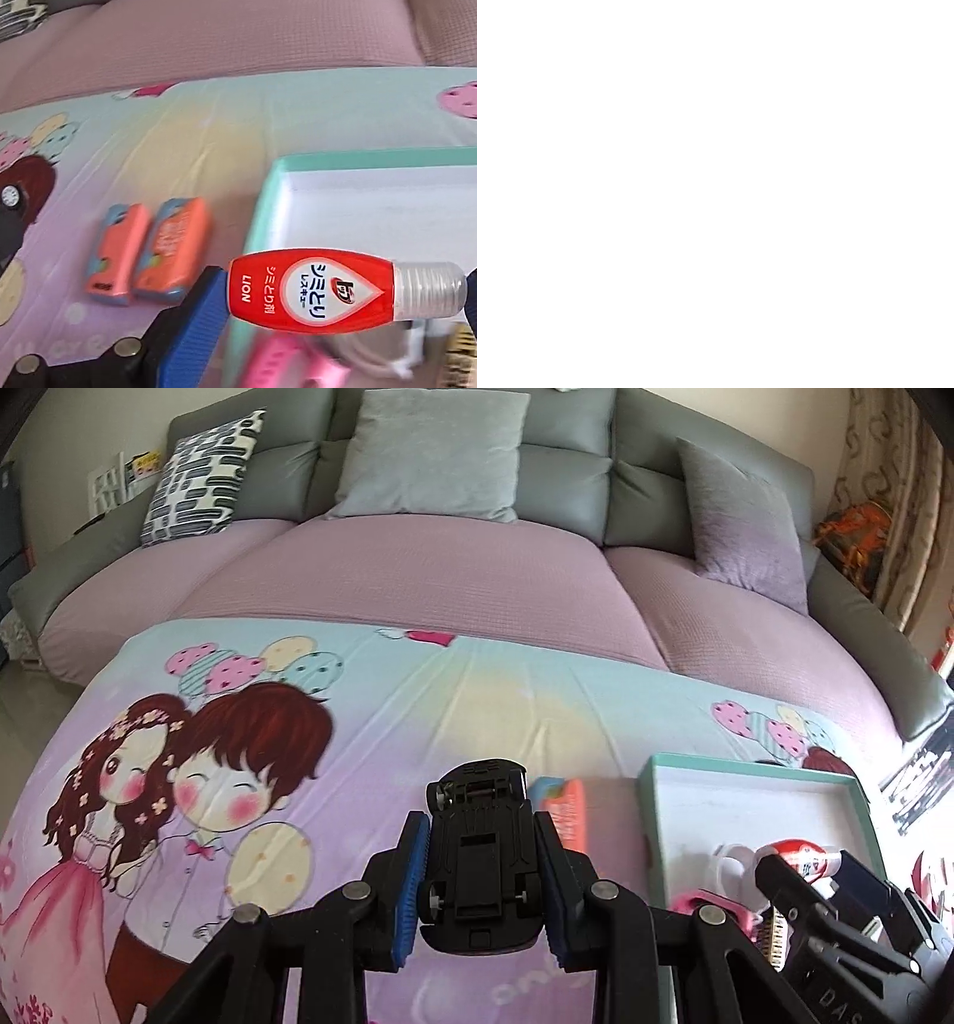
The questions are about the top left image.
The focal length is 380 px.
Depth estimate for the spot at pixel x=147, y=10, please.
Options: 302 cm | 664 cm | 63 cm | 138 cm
63 cm
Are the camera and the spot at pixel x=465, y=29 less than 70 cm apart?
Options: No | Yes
Yes
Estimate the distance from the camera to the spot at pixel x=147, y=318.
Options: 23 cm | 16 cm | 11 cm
23 cm
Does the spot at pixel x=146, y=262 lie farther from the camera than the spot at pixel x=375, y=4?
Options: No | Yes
No
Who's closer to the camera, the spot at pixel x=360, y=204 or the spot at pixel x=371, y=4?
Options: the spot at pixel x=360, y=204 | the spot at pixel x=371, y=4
the spot at pixel x=360, y=204
